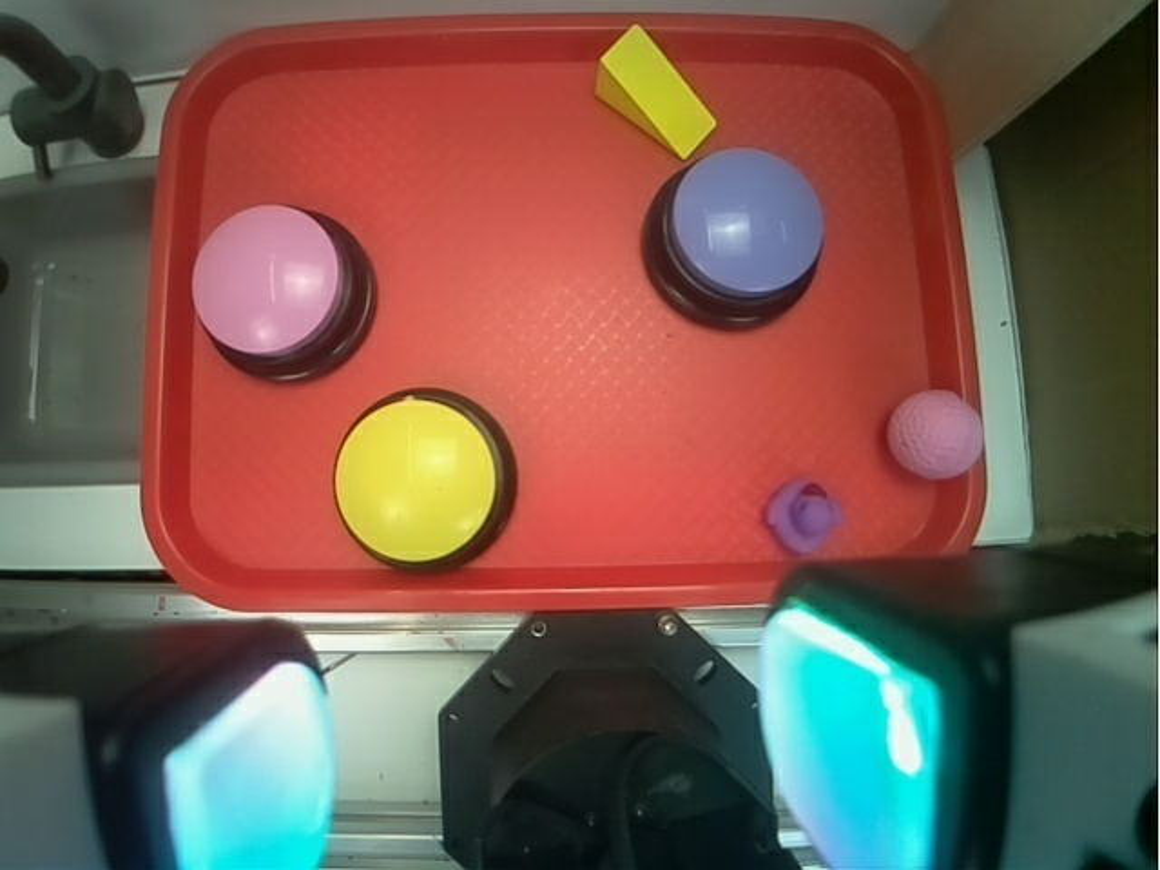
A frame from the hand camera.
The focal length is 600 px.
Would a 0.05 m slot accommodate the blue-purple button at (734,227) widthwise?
no
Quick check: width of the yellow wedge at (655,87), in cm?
3.6 cm or so.
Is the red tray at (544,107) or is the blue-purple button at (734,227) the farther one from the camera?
I'd go with the red tray.
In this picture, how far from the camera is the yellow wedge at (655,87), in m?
0.298 m.
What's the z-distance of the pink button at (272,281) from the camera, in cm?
26.8 cm or so.
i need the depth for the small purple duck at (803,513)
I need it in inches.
Close to 10.9 in.
